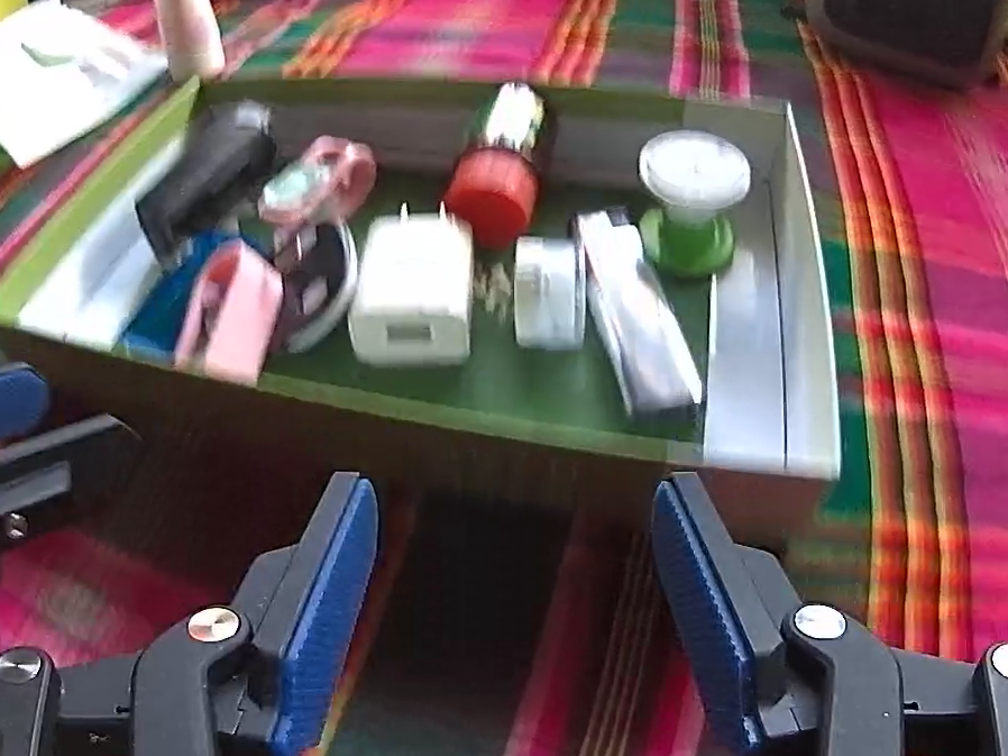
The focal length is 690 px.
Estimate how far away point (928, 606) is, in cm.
13.6
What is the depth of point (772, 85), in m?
0.309
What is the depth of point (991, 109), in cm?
30.4
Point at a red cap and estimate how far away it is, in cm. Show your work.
Location: (491, 192)
Edge pixels: (460, 160), (527, 227)
Apparent span = √((527 − 460)² + (227 − 160)²) = 95 px
Actual span ≈ 3.0 cm
Depth = focal length × actual span ÷ apparent span = 690 × 3.0 ÷ 95 = 21.8 cm
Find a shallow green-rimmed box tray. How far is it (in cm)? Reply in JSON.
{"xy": [778, 401], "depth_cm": 18.0}
